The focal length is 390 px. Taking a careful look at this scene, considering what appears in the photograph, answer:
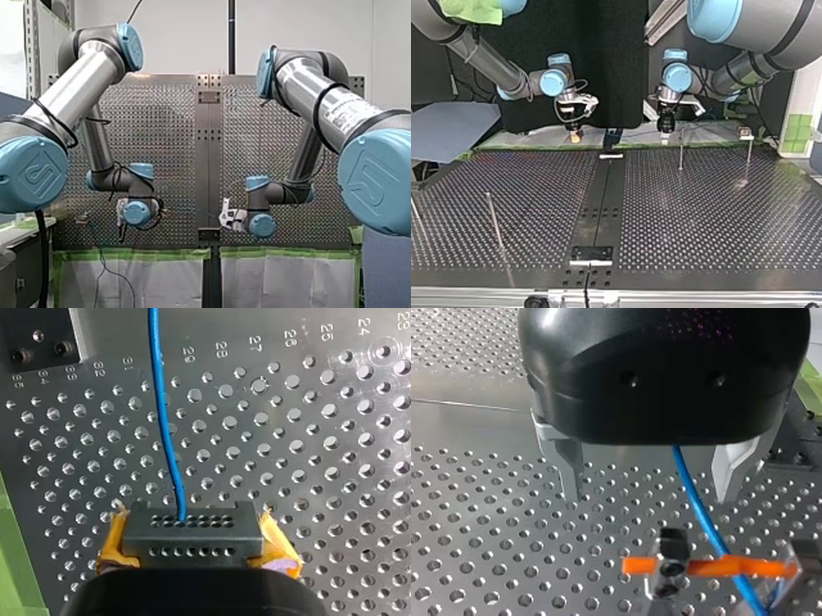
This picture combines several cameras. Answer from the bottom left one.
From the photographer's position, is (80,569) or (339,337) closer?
(339,337)

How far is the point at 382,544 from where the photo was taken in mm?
263

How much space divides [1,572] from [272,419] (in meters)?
0.25

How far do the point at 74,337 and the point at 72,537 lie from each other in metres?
0.15

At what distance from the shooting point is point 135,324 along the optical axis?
23.8cm

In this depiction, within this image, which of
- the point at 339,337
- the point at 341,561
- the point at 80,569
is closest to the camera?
the point at 339,337

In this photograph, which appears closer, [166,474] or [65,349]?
[65,349]

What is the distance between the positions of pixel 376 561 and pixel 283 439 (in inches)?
4.18

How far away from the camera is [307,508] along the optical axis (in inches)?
10.25

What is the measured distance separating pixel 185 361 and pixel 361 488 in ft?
0.45

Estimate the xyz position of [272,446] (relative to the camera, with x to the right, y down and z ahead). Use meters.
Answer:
(0.043, -0.010, 0.250)

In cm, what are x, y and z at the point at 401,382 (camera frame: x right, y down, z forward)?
(11.2, -4.5, 22.9)

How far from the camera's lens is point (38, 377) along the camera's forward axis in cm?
25.7

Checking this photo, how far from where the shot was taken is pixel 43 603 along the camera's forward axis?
1.047 ft

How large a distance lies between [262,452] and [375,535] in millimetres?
93

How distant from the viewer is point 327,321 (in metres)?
0.22

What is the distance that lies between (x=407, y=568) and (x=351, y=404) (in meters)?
0.12

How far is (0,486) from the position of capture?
288 mm

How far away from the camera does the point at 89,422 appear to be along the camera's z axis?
0.26 meters

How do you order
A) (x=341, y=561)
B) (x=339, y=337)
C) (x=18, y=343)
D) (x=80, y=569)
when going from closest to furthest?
(x=339, y=337) < (x=18, y=343) < (x=341, y=561) < (x=80, y=569)

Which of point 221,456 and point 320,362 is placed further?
point 221,456

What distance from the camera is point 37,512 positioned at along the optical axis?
29.1cm

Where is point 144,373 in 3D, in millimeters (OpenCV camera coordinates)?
(-39, -56, 247)
